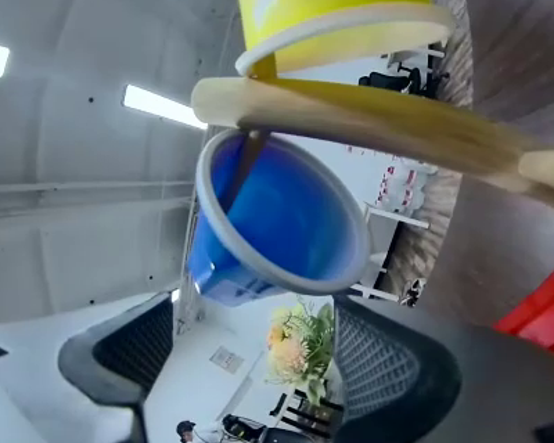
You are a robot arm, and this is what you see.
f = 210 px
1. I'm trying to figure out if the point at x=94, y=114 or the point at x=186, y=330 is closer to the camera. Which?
point at x=94, y=114
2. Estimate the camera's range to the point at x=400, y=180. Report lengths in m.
2.64
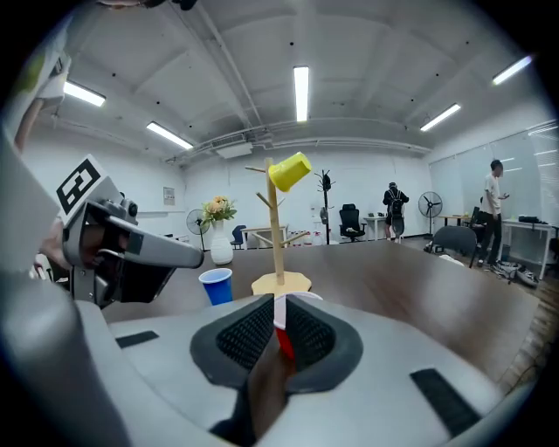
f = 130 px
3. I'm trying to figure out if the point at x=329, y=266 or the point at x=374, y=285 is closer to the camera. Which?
point at x=374, y=285
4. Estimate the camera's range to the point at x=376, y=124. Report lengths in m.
2.65
